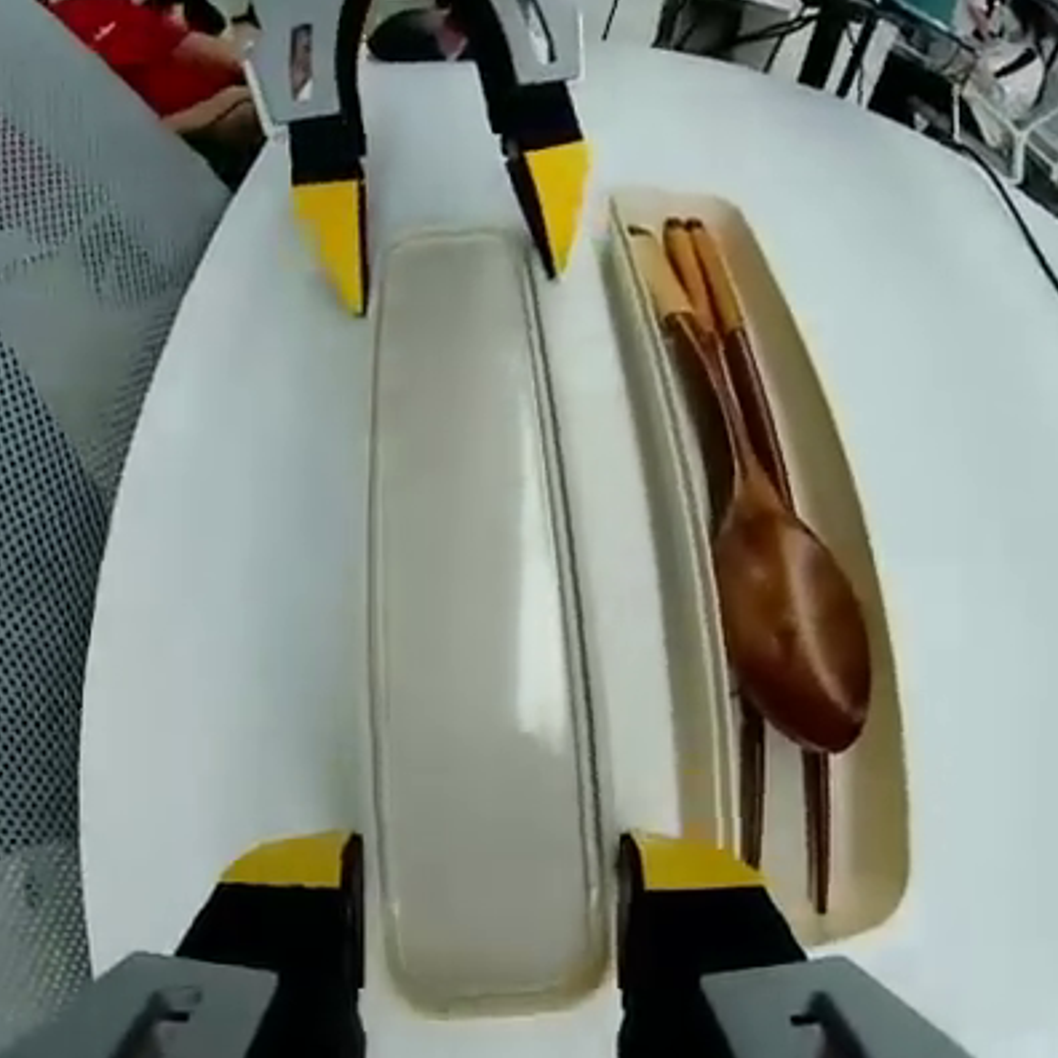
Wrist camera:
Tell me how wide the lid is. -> 5.0 cm
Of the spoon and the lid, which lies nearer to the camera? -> the spoon
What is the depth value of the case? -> 11.3 cm
